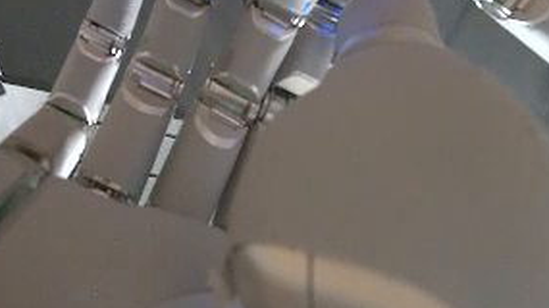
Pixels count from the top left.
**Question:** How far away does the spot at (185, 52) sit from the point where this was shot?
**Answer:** about 0.119 m

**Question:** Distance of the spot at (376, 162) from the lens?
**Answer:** about 0.059 m

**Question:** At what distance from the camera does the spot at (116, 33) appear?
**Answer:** about 0.128 m

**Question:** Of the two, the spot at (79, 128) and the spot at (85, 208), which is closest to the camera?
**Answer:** the spot at (85, 208)

